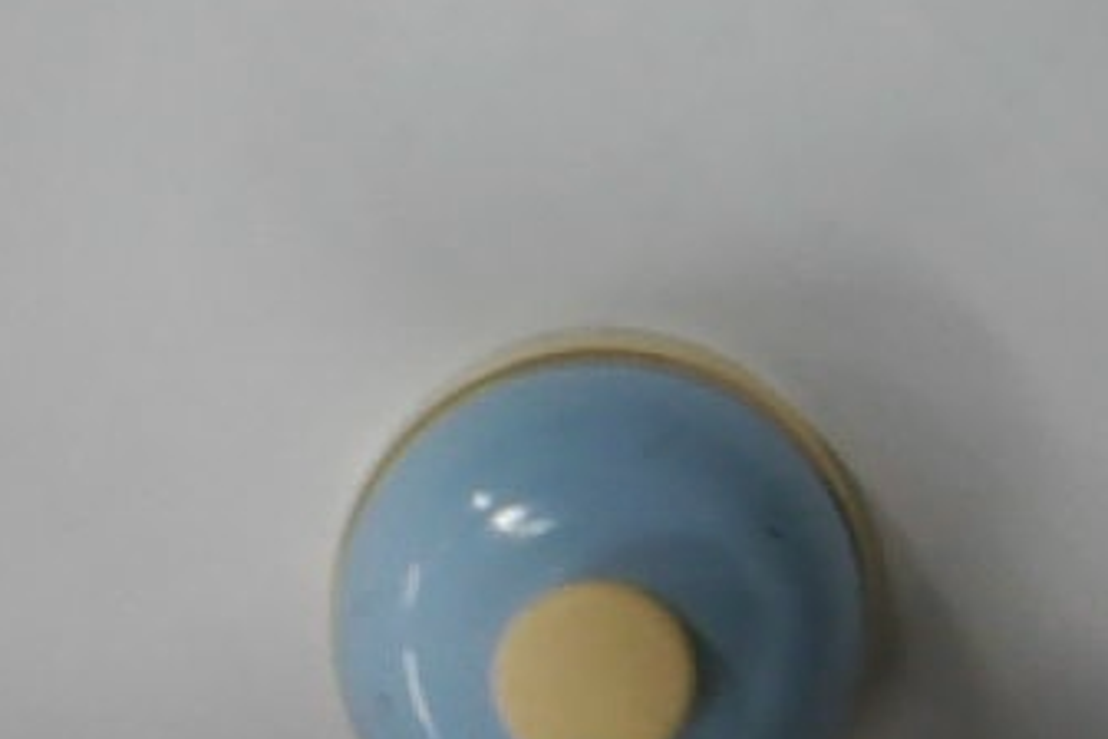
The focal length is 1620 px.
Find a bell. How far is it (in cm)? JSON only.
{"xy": [601, 638], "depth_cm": 15.3}
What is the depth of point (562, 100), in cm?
18.7
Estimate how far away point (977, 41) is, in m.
0.185
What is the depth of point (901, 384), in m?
0.192
